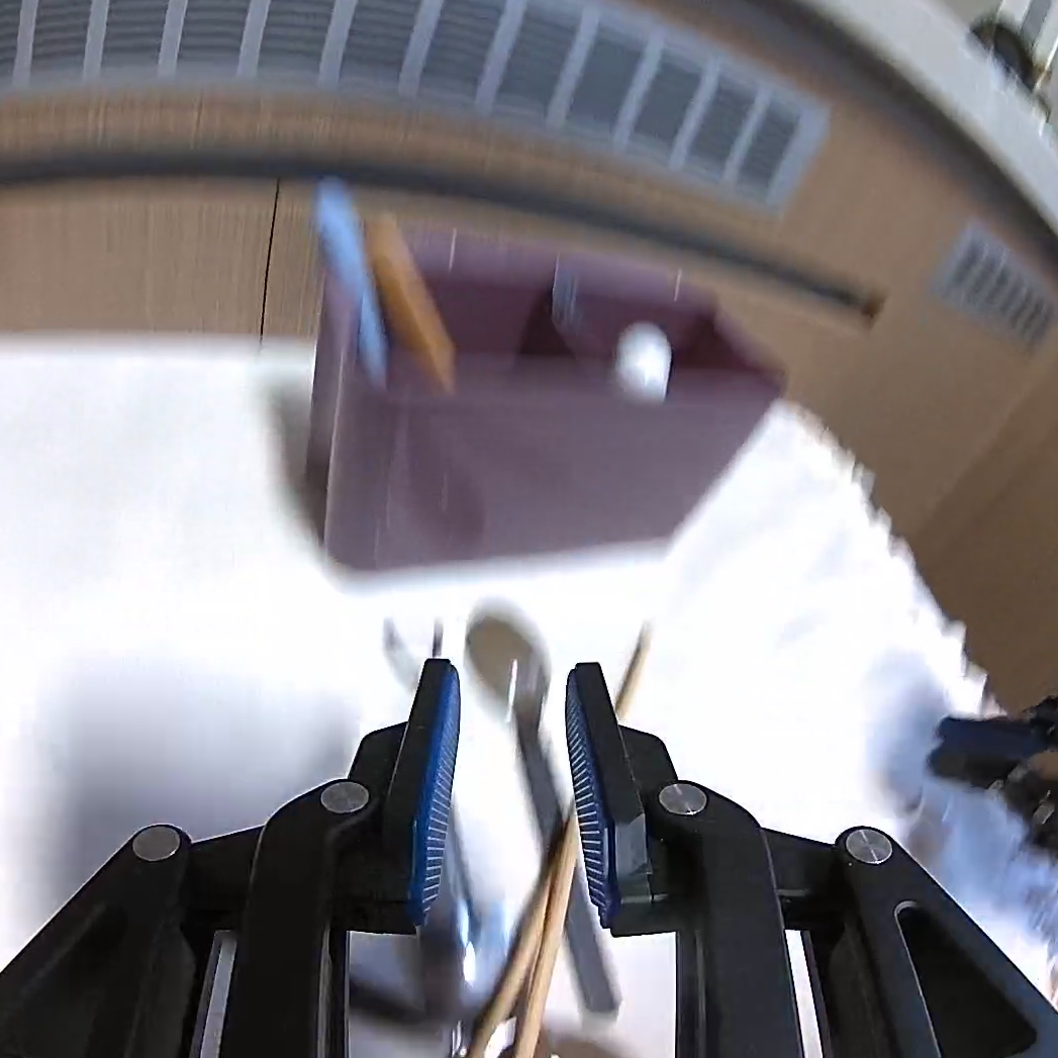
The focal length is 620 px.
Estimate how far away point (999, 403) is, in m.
0.585
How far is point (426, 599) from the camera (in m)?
0.246
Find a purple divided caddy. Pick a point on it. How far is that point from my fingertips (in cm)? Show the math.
Where the fingertips would meet: pixel (506, 677), depth ≈ 13.1 cm
Purple divided caddy: pixel (536, 455), depth ≈ 21.3 cm
Ahead = object depth - fingertip depth = 21.3 - 13.1 = 8.2 cm
Right of the fingertips ≈ 1.0 cm
Down from the fingertips ≈ -5.5 cm
Distance = sqrt(ahead^2 + right^2 + down^2) = sqrt(8.2^2 + 1.0^2 + (-5.5)^2) = 9.9 cm
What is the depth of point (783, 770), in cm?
23.7
